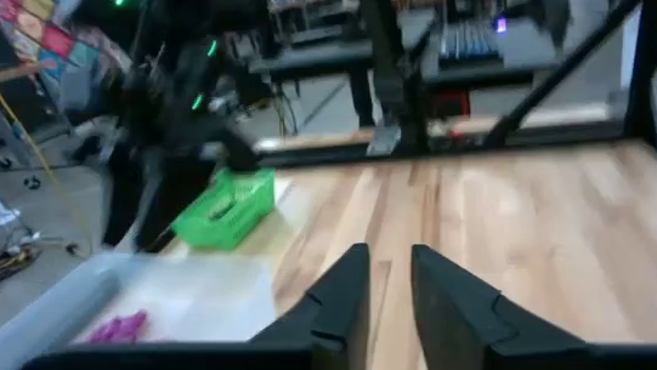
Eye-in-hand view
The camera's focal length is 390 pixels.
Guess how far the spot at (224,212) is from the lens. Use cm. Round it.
About 68 centimetres

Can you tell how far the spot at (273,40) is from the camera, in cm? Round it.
About 113 centimetres

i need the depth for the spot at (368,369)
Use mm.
About 344 millimetres

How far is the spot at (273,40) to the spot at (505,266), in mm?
About 935 millimetres

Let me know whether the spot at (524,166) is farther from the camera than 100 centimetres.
Nope

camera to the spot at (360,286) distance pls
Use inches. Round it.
About 3 inches

